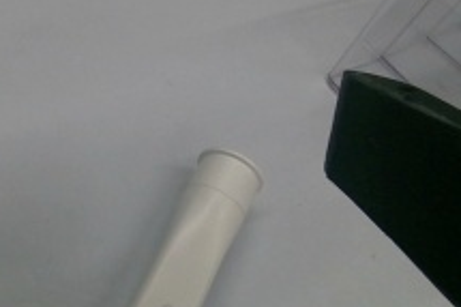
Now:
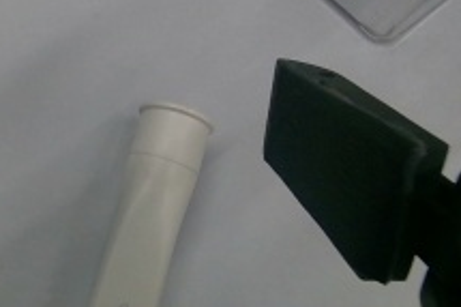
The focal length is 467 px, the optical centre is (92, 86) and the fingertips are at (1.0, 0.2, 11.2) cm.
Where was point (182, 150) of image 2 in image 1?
[237, 190]
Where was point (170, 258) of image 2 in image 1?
[212, 281]
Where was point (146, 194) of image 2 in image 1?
[205, 215]
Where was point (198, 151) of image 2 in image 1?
[249, 196]
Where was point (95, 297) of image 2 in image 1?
[140, 295]
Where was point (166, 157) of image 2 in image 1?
[223, 192]
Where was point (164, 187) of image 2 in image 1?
[219, 214]
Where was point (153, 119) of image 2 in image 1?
[213, 161]
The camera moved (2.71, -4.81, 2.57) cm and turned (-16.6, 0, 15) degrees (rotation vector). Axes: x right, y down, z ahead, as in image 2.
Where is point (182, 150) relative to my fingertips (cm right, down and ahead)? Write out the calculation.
Match in image 1: (237, 190)
Lens distortion: small
Corrected for the turn = (237, 190) rotated by (16.6, 0, -15) degrees = (240, 14)
Disparity in y = 14 - 150 = -136 px
Pixels from centre = 14 - 86 = -72 px
Depth = (focal length * move down - pixels from centre * move ahead) / disparity = (467 * (-4.81) - (-72) * 2.57) / (-136) = (-2246.27 - (-185.04)) / (-136) = -2061.23 / (-136) = 15.2 cm
Right of the camera = (x - centre x) * depth / focal length = (182 - 92) * 15.2 / 467 = 2.9 cm
Down from the camera = (y - centre y) * depth / focal length = (150 - 86) * 15.2 / 467 = 2.1 cm
From the fingertips = (right, down, depth) - fingertips = (2.9, 2.1, 15.2) - (1.0, 0.2, 11.2) = (1.9, 1.9, 4.0) cm
If I closed now, would that point be between the fingertips? no
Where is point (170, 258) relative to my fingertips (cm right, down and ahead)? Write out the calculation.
Match in image 1: (212, 281)
Lens distortion: small
Corrected for the turn = (212, 281) rotated by (16.6, 0, -15) degrees = (231, 103)
Disparity in y = 103 - 258 = -155 px
Pixels from centre = 103 - 86 = 17 px
Depth = (focal length * move down - pixels from centre * move ahead) / disparity = (467 * (-4.81) - 17 * 2.57) / (-155) = (-2246.27 - 43.69) / (-155) = -2289.96 / (-155) = 14.8 cm
Right of the camera = (x - centre x) * depth / focal length = (170 - 92) * 14.8 / 467 = 2.5 cm
Down from the camera = (y - centre y) * depth / focal length = (258 - 86) * 14.8 / 467 = 5.5 cm
From the fingertips = (right, down, depth) - fingertips = (2.5, 5.5, 14.8) - (1.0, 0.2, 11.2) = (1.5, 5.3, 3.6) cm
If I closed now, would that point be between the fingertips? no
